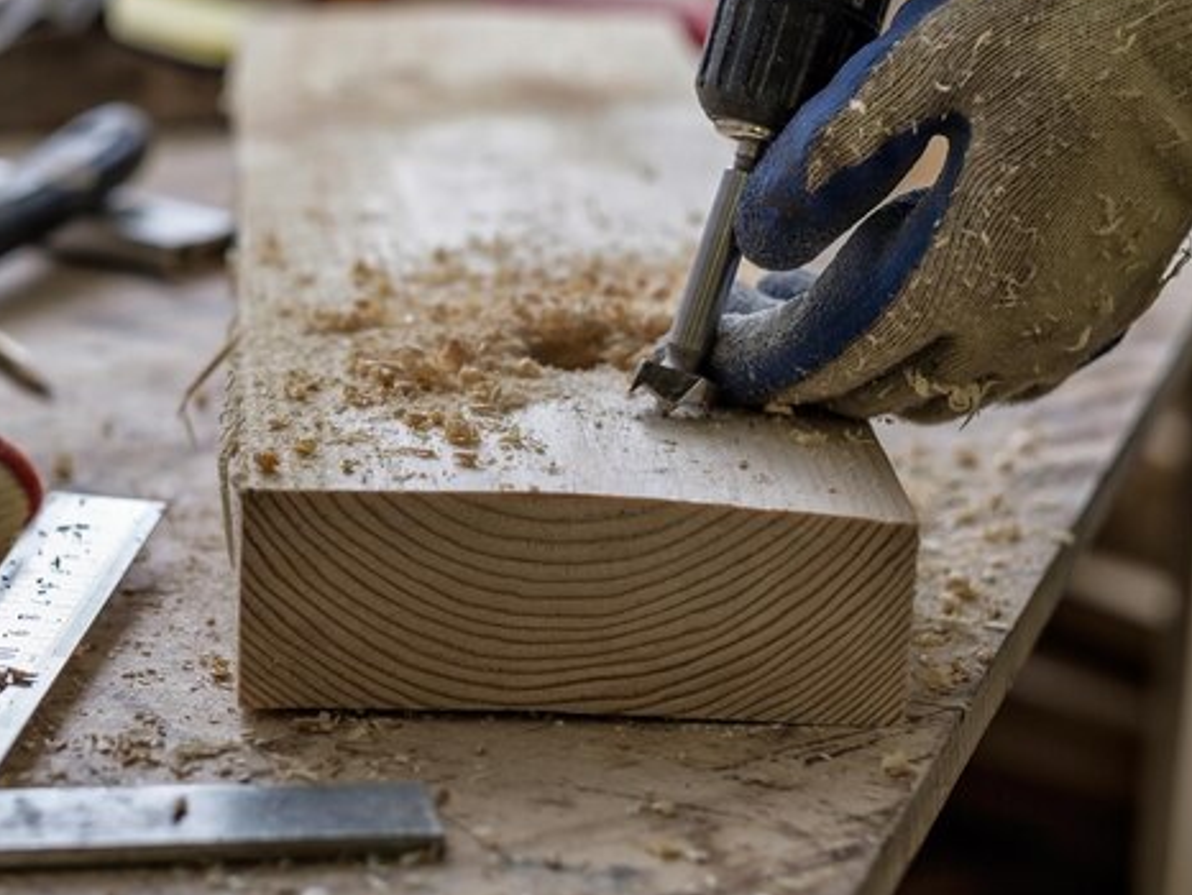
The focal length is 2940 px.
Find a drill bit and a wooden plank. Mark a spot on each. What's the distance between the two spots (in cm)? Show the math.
Drill bit: pixel (702, 295), depth ≈ 78.2 cm
Wooden plank: pixel (515, 400), depth ≈ 78.1 cm
Difference across the image ≈ 5.7 cm
Depth difference = 78.2 - 78.1 = 0.1 cm
Total distance = √(difference across the image² + depth difference²) = √(5.7² + 0.1²) = 5.7 cm
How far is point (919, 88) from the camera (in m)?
0.733
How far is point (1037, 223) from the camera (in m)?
0.736
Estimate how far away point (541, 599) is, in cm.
73.5
